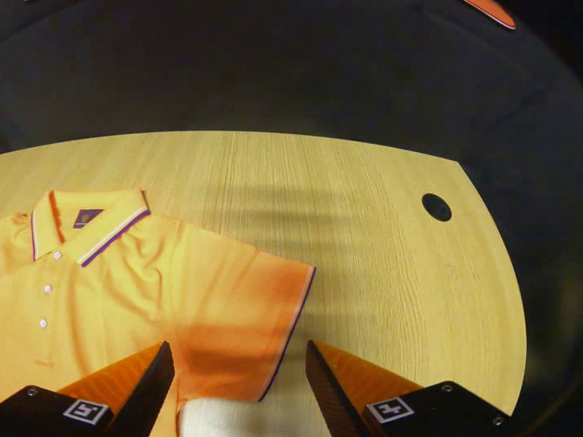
So how far away from us is the desk @ (389, 278) in this picture? I need it in m.

approx. 0.252 metres

So how far away from us is the shirt @ (103, 295) in this picture? I need it in m.

approx. 0.190 metres

So how far away from us is the spot at (19, 163) in this picture? I need it in m.

approx. 0.289 metres

So how far away from us is the spot at (369, 174) in this picture? I need it in m.

approx. 0.365 metres

So how far away from us is the spot at (273, 412) in this picture? I need it in m.

approx. 0.150 metres

So how far away from us is the spot at (217, 50) in this picture? I need it in m.

approx. 0.266 metres

How far from the camera would you say the spot at (163, 230) is? I need it in m.

approx. 0.247 metres

closest to cam between the spot at (454, 215) and the spot at (324, 62)?

the spot at (324, 62)

